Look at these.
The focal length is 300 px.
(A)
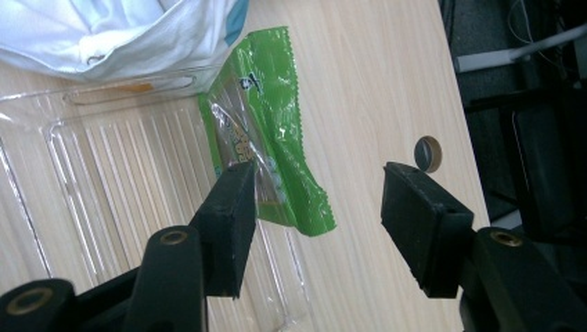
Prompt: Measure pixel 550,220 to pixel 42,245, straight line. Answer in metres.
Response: around 1.079 m

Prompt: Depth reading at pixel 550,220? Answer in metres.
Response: around 0.816 m

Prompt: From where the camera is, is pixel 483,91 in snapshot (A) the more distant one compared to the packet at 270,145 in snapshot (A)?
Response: yes

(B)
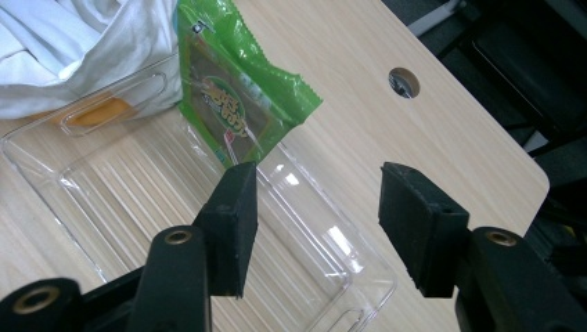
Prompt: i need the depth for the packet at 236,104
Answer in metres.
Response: around 0.212 m

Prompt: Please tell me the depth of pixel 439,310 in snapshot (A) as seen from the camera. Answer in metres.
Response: around 0.393 m

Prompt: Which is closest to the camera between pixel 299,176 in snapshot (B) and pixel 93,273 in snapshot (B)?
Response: pixel 93,273 in snapshot (B)

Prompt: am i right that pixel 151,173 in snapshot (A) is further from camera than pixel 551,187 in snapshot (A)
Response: no

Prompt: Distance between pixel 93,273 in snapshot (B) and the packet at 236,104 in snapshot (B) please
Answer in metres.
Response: around 0.186 m

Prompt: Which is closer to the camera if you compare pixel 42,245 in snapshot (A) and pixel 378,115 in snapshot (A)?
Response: pixel 42,245 in snapshot (A)

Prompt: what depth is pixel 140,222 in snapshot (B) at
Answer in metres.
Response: around 0.269 m

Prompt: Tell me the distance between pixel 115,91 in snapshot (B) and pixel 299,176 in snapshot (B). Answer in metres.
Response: around 0.186 m

